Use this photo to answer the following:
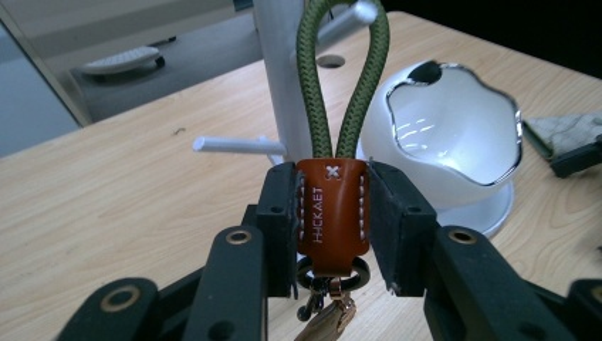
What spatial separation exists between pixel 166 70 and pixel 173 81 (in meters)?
0.162

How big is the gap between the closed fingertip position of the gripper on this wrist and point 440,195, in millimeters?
164

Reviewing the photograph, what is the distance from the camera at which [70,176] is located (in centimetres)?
36.3

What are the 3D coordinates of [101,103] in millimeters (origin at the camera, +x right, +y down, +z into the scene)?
(-1039, -351, 1601)

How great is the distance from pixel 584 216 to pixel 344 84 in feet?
1.065

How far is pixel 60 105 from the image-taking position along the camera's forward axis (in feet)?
4.083

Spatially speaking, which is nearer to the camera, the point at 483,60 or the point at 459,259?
the point at 459,259

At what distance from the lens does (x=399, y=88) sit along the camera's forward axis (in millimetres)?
264

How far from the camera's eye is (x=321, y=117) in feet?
0.325

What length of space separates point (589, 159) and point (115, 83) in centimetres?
201.4

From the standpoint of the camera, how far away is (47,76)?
3.864 ft

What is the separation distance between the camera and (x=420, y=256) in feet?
0.249

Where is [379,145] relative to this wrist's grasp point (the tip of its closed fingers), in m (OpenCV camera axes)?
(0.055, -0.027, 0.140)

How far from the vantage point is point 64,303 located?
0.257m

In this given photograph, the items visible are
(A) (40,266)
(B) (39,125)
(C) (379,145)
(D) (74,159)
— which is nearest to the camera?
(C) (379,145)

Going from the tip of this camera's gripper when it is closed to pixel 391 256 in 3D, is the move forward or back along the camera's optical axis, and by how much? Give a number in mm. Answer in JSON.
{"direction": "back", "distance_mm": 33}

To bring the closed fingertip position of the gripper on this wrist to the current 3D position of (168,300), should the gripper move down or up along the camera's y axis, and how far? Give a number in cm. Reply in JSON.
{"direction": "down", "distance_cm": 2.1}

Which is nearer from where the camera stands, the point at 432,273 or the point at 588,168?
the point at 432,273

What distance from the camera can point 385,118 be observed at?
24.3 centimetres

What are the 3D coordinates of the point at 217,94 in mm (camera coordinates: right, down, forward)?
(-126, -116, 474)

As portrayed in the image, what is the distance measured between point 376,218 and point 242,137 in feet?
1.081

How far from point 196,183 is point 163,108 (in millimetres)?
175

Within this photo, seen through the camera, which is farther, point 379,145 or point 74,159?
point 74,159

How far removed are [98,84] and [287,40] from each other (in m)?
1.981

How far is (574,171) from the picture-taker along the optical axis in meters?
0.311

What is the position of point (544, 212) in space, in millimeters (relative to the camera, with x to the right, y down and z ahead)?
(237, 41, 295)

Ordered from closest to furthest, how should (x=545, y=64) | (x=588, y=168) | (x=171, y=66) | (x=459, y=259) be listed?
(x=459, y=259) < (x=588, y=168) < (x=545, y=64) < (x=171, y=66)
